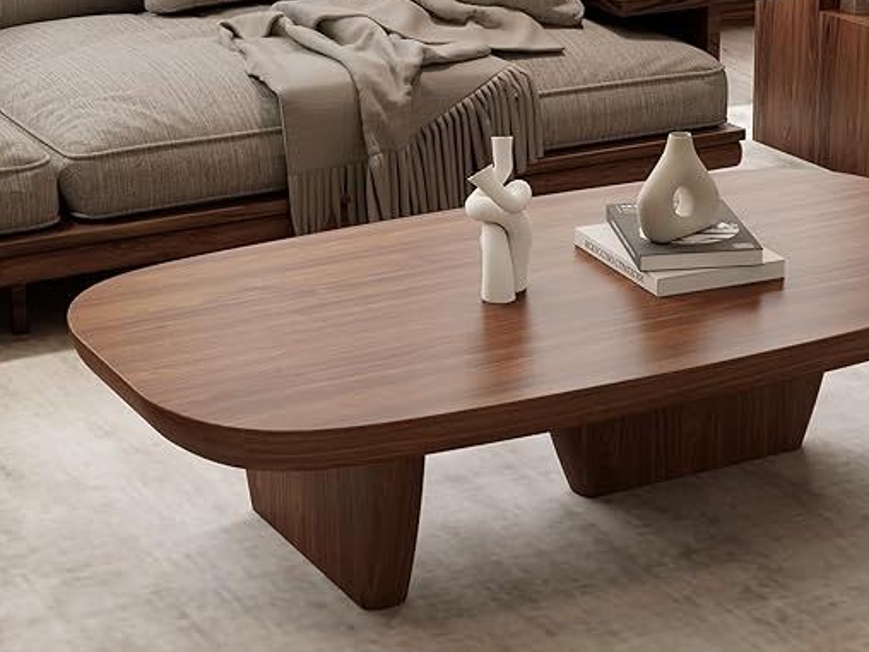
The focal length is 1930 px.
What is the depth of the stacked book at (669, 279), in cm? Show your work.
Opposite edges: (574, 241), (785, 274)
True size ~ 31.6 cm
Size in pixels = sqrt((785 - 574)**2 + (274 - 241)**2) = 214 px
Distance = focal length * true size / size in pixels = 1930 * 31.6 / 214 = 285.0 cm
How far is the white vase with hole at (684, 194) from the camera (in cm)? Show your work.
Opposite edges: (675, 131), (675, 241)
True size ~ 16.2 cm
Size in pixels = 241 - 131 = 110 px
Distance = focal length * true size / size in pixels = 1930 * 16.2 / 110 = 284.2 cm
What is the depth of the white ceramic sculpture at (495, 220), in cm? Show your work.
Opposite edges: (499, 136), (495, 304)
True size ~ 24.1 cm
Size in pixels = sqrt((499 - 495)**2 + (304 - 136)**2) = 168 px
Distance = focal length * true size / size in pixels = 1930 * 24.1 / 168 = 276.9 cm
